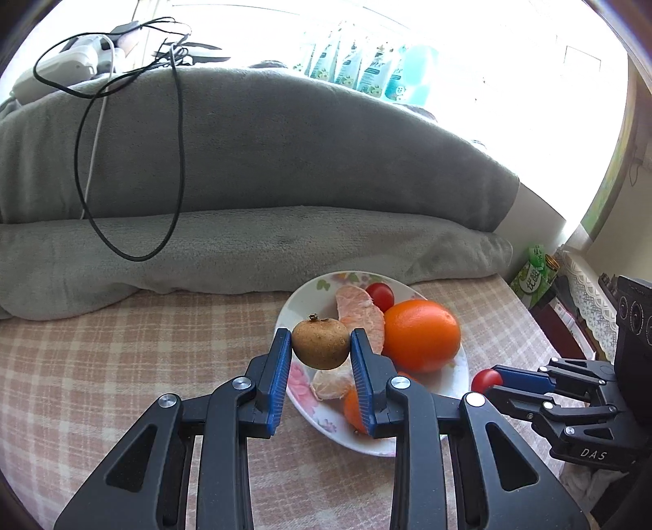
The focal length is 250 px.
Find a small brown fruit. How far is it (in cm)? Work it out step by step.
Pixel: (320, 343)
Edge pixels: (313, 367), (326, 318)
Size in pixels = √((326 - 313)² + (367 - 318)²) = 51 px
Physical size ≈ 2.4 cm
Depth = focal length · physical size / size in pixels = 250 · 2.4 / 51 = 11.8 cm
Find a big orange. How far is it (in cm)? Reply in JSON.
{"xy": [422, 332], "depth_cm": 17.9}
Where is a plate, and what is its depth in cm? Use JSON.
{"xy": [316, 297], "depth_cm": 22.4}
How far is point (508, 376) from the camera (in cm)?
13.5
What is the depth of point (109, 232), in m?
0.156
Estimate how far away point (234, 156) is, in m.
0.190
